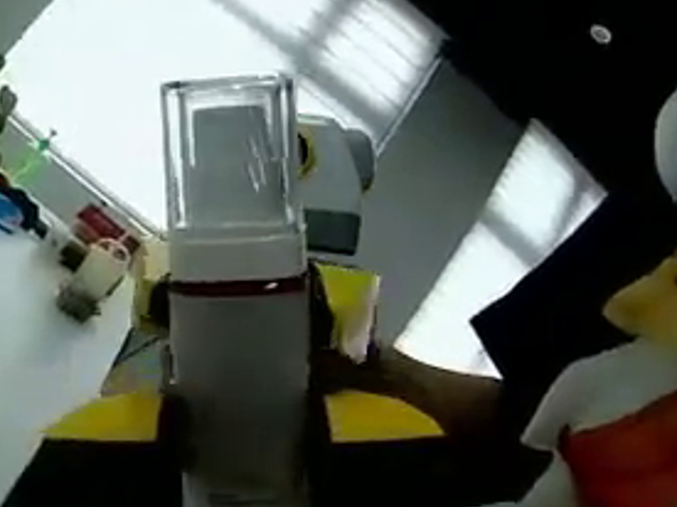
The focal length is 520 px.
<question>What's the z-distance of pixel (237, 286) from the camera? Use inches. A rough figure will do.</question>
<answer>4 inches</answer>
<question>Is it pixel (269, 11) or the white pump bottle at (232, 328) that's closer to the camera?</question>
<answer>the white pump bottle at (232, 328)</answer>
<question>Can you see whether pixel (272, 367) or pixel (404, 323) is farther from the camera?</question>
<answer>pixel (404, 323)</answer>
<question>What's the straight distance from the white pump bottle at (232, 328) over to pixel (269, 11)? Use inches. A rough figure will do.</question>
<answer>105 inches</answer>
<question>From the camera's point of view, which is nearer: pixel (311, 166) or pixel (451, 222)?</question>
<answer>pixel (311, 166)</answer>
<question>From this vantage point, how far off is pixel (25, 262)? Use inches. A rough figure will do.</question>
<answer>41 inches</answer>
